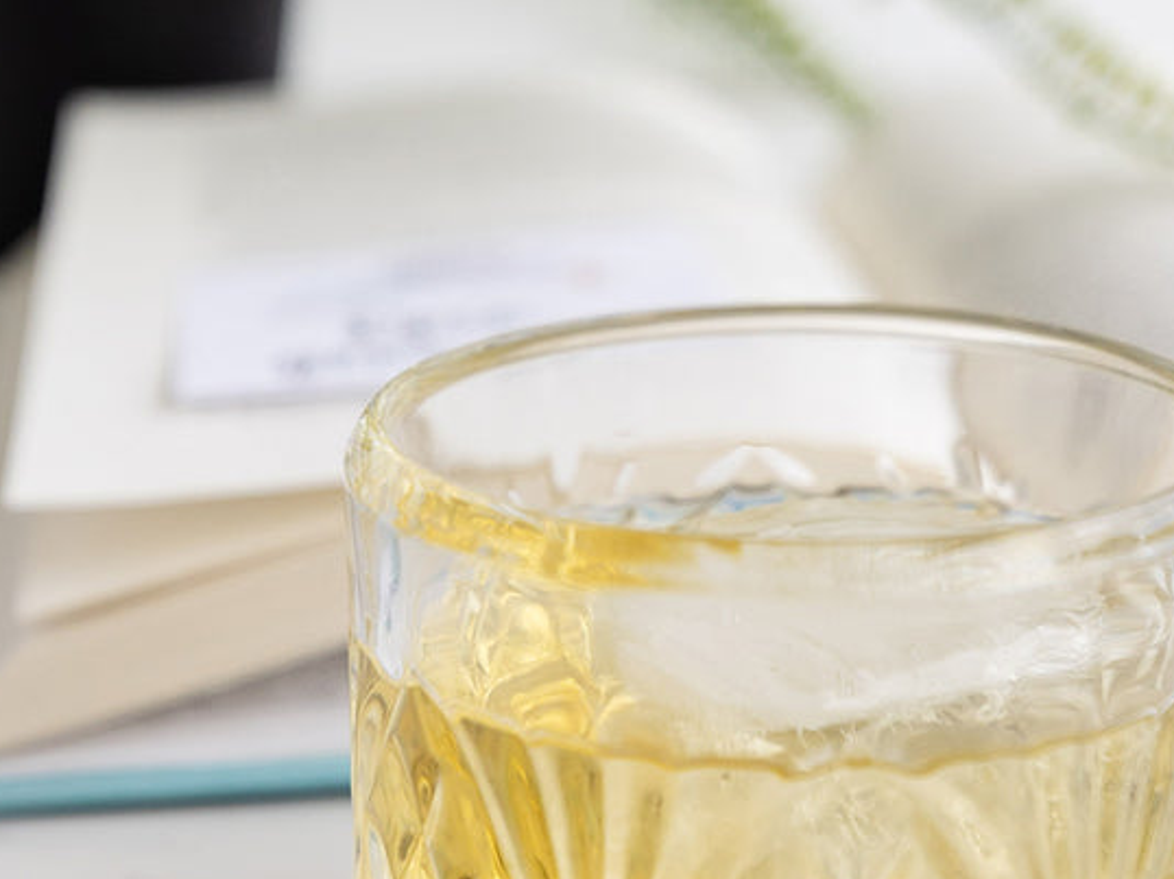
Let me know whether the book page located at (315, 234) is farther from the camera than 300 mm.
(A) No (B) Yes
B
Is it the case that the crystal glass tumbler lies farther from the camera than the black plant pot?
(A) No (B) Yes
A
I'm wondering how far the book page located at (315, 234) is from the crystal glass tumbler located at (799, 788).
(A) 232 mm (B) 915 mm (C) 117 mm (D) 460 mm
A
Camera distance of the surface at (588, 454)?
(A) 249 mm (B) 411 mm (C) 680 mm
B
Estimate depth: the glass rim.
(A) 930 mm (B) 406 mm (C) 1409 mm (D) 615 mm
B
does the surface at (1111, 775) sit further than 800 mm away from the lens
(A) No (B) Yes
A
